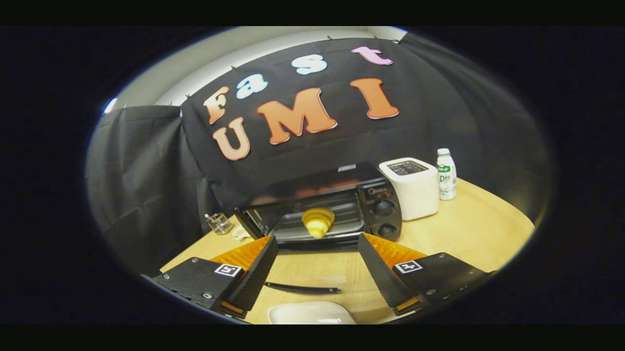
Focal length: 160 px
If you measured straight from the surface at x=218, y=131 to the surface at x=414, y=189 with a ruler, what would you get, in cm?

approx. 119.0 centimeters

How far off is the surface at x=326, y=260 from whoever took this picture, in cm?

approx. 33.5 centimeters

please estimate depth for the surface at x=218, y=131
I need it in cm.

approx. 93.3 centimeters

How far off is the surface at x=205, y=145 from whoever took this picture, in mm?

approx. 994 millimeters

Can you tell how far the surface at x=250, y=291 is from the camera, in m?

approx. 0.068 meters

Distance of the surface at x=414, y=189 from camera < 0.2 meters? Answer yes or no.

no

